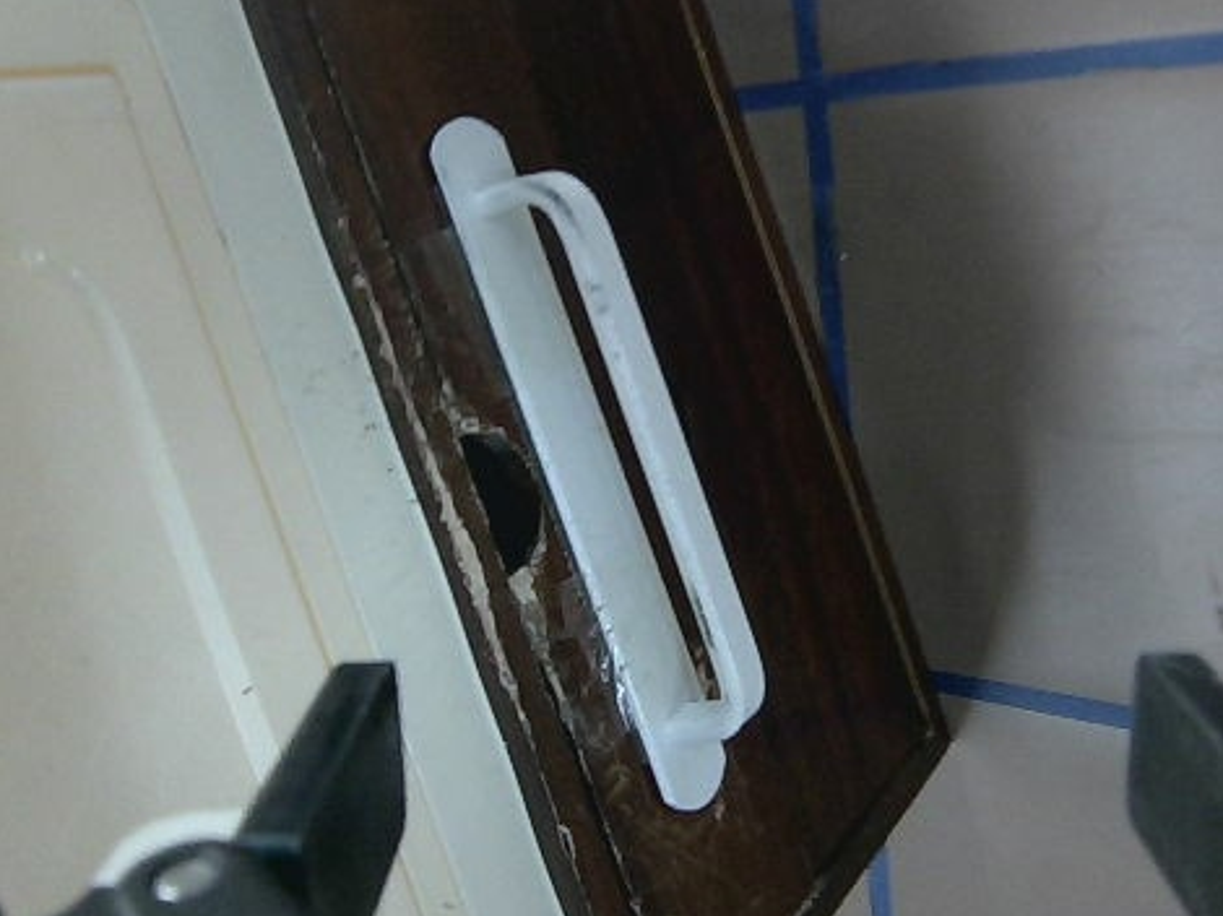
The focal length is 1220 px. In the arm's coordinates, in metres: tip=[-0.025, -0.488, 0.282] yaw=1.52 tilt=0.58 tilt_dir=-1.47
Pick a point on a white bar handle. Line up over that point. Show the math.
White bar handle: pixel (683, 724)
Going straight down, the gripper lands at: (1221, 276)
Offset right in the picture ≈ -0.097 m
Offset up in the picture ≈ -0.106 m
Picture right, in the arm's axes = (cos(yaw), sin(yaw)) = (cos(1.52), sin(1.52)) = (0.051, 0.999)
Picture up, in the arm's axes = (-sin(yaw), cos(yaw)) = (-0.999, 0.051)
Move = offset right × picture right + offset up × picture up = -0.097 × (0.051, 0.999) + (-0.106) × (-0.999, 0.051) = (0.101, -0.102) m
Goal = tip + move = (-0.025, -0.488) + (0.101, -0.102) = (0.076, -0.590) m
Distance to move = √(0.101² + (-0.102)²) = 0.144 m
Lined up before the move (within 0.02 m)? 0.144 ≥ 0.02, so no
